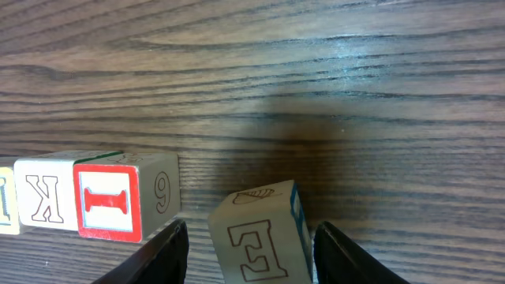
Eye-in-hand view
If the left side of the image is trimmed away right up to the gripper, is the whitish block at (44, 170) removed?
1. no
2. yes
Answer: 2
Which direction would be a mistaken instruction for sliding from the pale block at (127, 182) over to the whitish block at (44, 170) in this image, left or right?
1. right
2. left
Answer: 1
